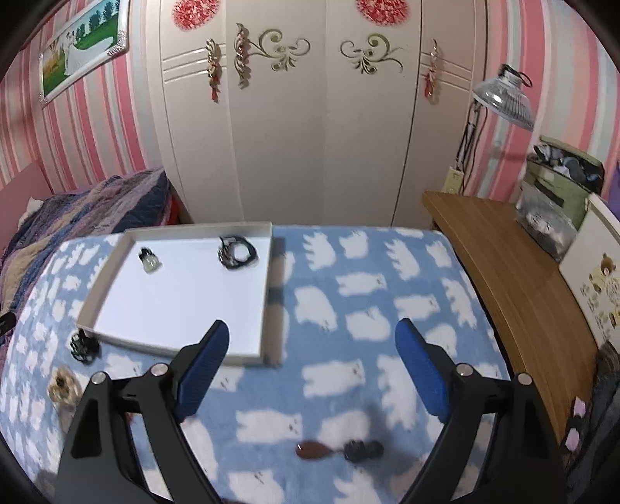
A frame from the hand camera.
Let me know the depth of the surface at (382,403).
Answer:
23.1 centimetres
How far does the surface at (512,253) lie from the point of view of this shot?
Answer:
42.7 centimetres
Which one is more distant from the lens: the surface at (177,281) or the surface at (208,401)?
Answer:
the surface at (177,281)
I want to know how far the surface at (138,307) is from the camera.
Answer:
31.0 centimetres
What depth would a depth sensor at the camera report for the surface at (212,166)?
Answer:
102.3 centimetres
